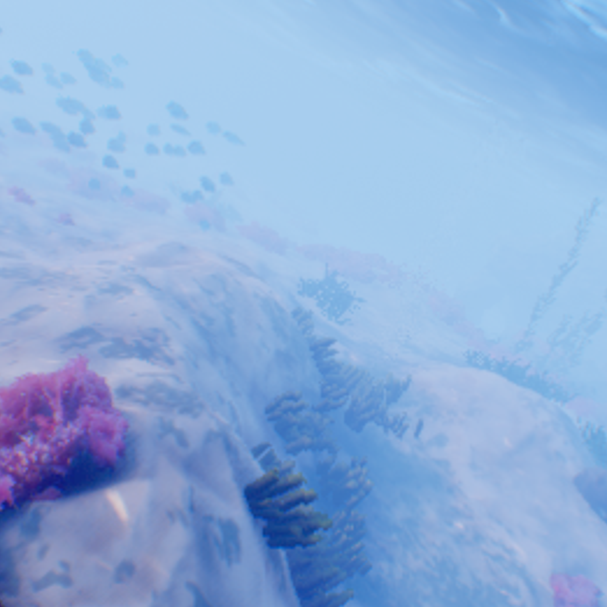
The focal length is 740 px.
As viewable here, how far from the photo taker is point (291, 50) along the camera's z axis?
238 feet

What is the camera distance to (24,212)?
18.5 m

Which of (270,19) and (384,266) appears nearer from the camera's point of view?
(384,266)

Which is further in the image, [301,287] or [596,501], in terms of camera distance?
[301,287]

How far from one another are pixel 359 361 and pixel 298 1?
28360mm

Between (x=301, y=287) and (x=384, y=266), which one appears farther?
(x=384, y=266)

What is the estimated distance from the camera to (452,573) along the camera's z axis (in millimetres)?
13636

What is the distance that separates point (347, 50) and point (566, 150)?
17.7m

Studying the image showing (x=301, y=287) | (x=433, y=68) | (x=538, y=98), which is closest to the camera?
(x=301, y=287)

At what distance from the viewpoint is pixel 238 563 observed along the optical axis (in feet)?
22.5

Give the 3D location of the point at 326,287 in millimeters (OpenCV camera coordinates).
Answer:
(1163, -675, 30646)

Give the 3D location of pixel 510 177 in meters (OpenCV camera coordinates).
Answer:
(22.35, -13.35, 76.91)

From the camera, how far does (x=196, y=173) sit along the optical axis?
56.5 metres

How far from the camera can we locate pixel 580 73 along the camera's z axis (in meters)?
24.7

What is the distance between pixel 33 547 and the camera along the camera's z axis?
224 inches

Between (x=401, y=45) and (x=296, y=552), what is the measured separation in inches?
1300

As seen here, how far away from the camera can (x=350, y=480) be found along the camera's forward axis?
14.0m

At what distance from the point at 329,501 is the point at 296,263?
19292mm

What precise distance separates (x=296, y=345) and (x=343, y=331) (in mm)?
9539

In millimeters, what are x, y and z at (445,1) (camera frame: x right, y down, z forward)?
(5094, -10539, 25603)

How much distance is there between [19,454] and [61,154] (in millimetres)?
33626

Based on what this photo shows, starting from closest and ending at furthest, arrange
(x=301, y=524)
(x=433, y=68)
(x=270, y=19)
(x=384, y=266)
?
1. (x=301, y=524)
2. (x=384, y=266)
3. (x=433, y=68)
4. (x=270, y=19)

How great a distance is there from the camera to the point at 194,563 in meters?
6.15
